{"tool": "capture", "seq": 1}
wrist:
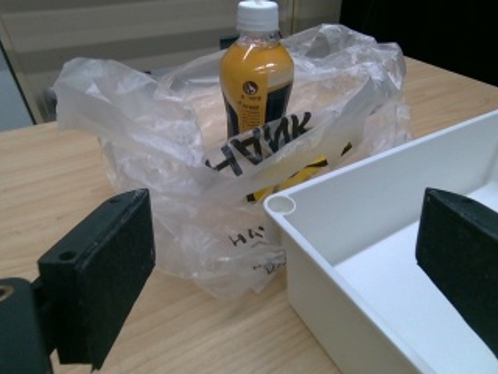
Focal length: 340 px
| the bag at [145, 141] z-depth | 0.18 m. |
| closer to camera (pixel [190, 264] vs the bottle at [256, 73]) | Pixel [190, 264]. |
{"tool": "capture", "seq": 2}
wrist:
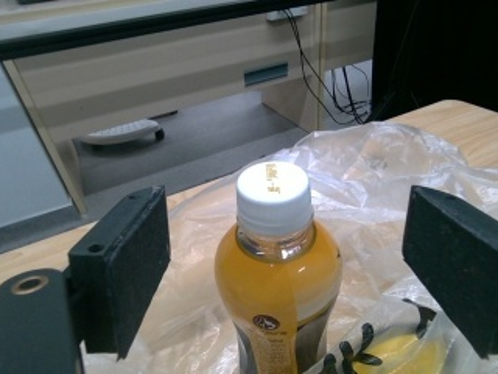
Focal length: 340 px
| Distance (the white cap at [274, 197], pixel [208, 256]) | 0.15 m. |
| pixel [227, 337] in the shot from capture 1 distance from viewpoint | 0.21 m. |
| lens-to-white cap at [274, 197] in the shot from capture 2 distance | 0.13 m. |
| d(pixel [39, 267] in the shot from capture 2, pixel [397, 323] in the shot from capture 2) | 0.33 m. |
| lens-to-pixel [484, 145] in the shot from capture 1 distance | 0.31 m. |
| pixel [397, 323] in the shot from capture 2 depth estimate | 0.17 m. |
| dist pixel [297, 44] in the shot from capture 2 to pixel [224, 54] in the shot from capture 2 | 0.35 m. |
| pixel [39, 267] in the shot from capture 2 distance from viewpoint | 0.34 m. |
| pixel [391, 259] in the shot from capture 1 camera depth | 0.26 m. |
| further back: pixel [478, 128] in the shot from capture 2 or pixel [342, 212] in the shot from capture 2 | Pixel [478, 128] in the shot from capture 2. |
